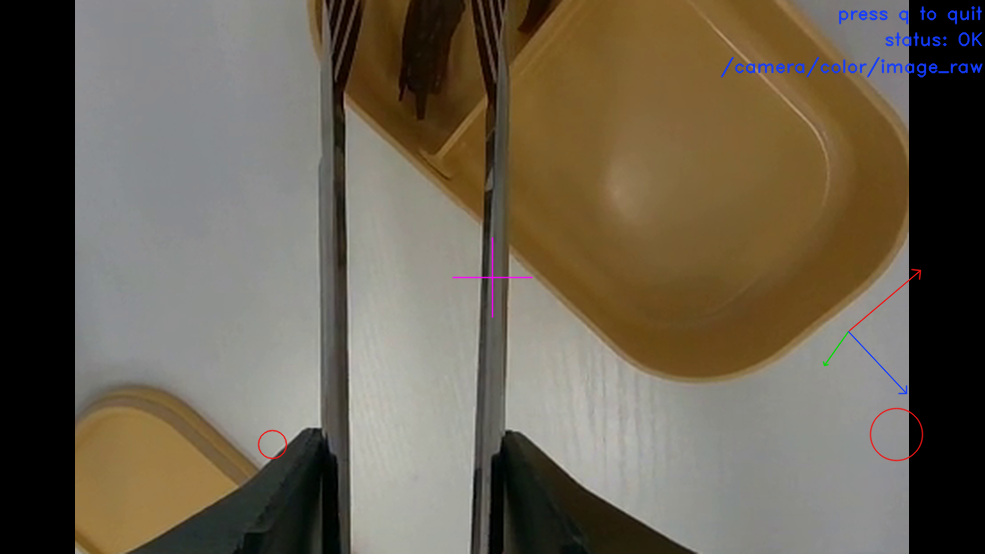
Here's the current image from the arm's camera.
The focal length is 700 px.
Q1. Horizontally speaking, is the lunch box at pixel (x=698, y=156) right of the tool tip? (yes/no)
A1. yes

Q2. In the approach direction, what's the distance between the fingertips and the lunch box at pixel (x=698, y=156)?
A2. 4.9 in

